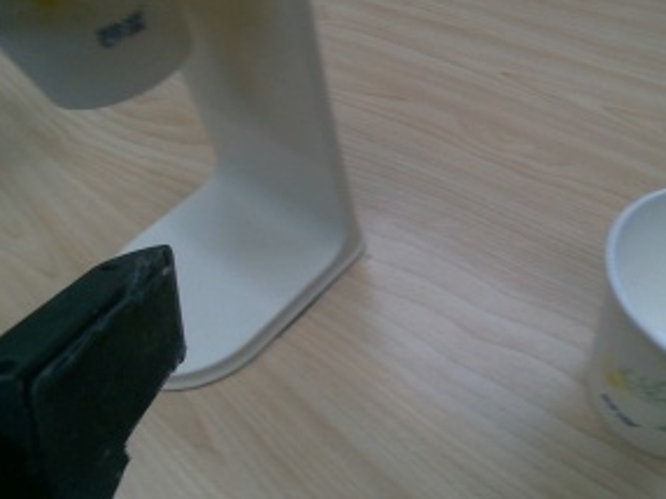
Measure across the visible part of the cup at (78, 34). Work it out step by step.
True size: about 5.1 cm
Endpoints: (11, 56), (175, 4)
Size in pixels = sqrt((175 - 11)^2 + (56 - 4)^2) = 172 px
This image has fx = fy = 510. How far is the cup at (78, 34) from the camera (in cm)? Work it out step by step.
Depth = focal length * true size / size in pixels = 510 * 5.1 / 172 = 15.1 cm
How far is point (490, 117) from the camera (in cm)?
33.0
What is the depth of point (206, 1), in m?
0.194
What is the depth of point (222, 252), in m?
0.258
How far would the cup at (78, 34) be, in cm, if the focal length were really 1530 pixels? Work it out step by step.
Depth = focal length * true size / size in pixels = 1530 * 5.1 / 172 = 45.4 cm
